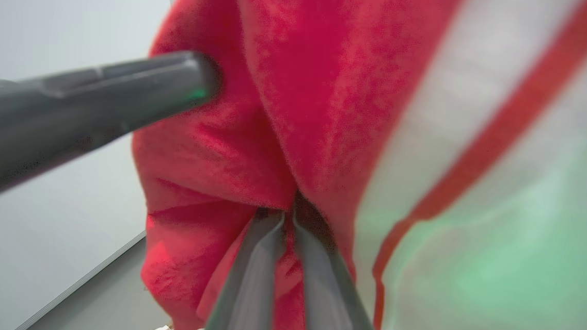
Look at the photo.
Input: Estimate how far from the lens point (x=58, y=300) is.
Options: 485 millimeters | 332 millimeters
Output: 485 millimeters
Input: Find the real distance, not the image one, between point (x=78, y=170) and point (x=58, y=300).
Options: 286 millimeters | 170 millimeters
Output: 286 millimeters
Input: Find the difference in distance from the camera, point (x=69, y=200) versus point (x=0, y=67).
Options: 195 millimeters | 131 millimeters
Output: 131 millimeters
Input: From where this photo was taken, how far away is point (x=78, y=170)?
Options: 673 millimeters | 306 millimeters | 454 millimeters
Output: 454 millimeters
